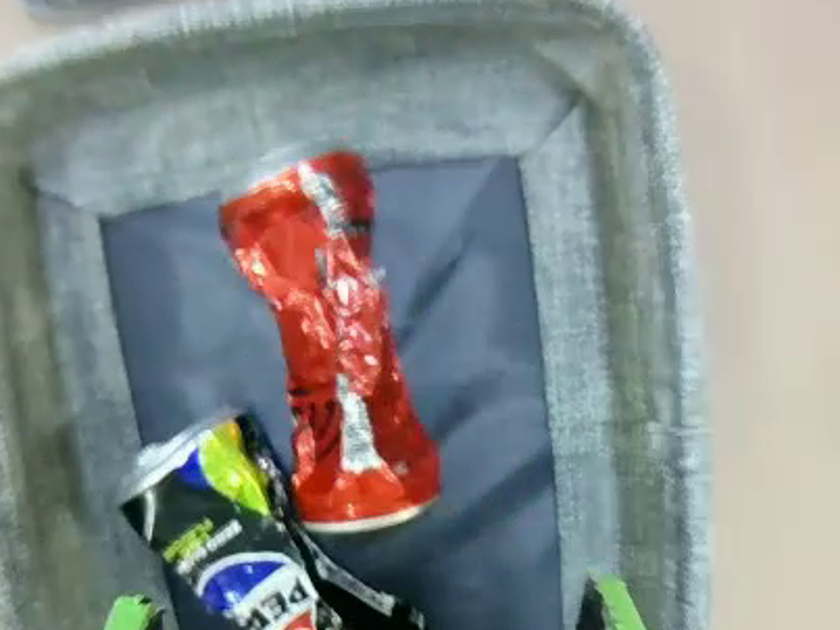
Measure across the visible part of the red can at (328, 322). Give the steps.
Actual size ~ 12.4 cm
Endpoints: (286, 169), (383, 523)
Apparent size = sqrt((383 - 286)**2 + (523 - 169)**2) = 367 px
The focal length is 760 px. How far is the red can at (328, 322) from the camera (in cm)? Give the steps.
Distance = focal length * actual size / apparent size = 760 * 12.4 / 367 = 25.7 cm
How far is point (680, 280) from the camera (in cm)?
20.1
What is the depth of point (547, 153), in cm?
26.2
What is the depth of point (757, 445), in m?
0.294
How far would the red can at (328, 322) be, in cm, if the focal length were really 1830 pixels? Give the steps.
Distance = focal length * actual size / apparent size = 1830 * 12.4 / 367 = 61.8 cm
